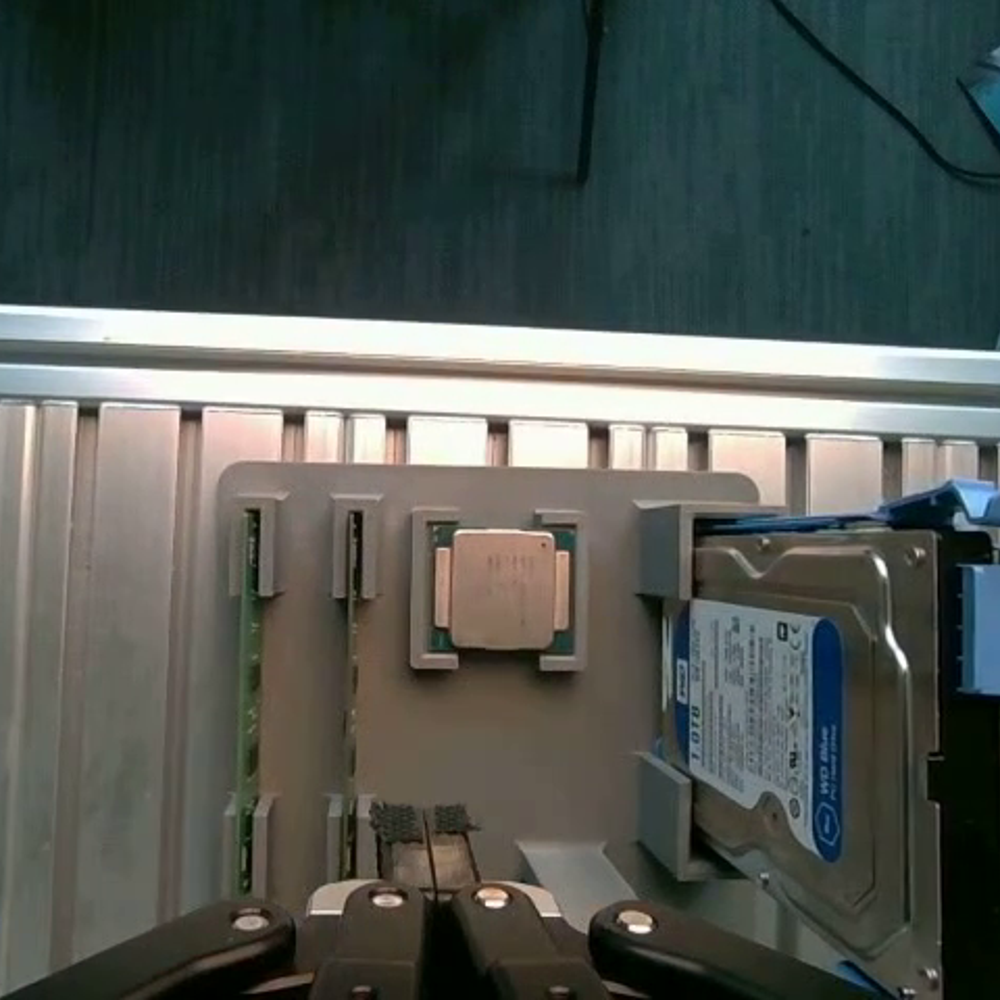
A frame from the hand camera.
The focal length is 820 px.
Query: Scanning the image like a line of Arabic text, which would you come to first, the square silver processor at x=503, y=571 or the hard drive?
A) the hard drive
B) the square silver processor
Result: A)
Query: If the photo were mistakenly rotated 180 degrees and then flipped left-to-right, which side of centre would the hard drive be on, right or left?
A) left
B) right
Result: B)
